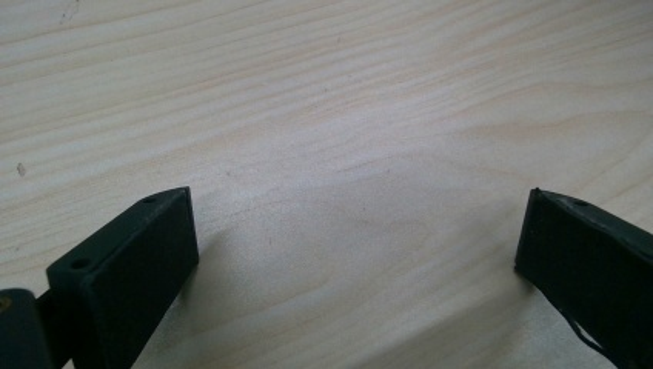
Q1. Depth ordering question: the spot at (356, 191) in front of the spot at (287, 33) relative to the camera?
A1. Yes

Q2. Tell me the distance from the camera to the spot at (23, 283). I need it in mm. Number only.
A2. 97

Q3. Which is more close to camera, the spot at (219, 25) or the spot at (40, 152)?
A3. spot at (40, 152)

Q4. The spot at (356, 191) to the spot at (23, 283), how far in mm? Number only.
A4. 103

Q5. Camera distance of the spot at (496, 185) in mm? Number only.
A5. 109

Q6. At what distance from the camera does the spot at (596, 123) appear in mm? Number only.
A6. 119

